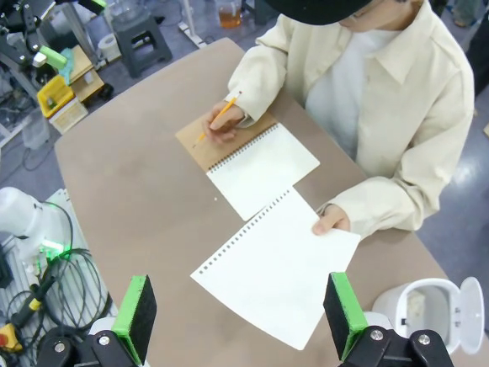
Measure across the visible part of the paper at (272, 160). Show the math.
Physical size ≈ 20.7 cm
Edges: (225, 197), (298, 141)
Size in the image = √((298 - 225)² + (197 - 141)²) = 92 px
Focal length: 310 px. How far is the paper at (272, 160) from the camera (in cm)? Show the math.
Depth = focal length × physical size / size in the image = 310 × 20.7 / 92 = 69.8 cm
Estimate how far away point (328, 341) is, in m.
0.53
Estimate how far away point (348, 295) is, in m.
0.12
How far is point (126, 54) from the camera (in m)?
1.74
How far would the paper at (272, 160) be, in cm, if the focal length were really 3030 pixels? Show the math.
Depth = focal length × physical size / size in the image = 3030 × 20.7 / 92 = 681.8 cm
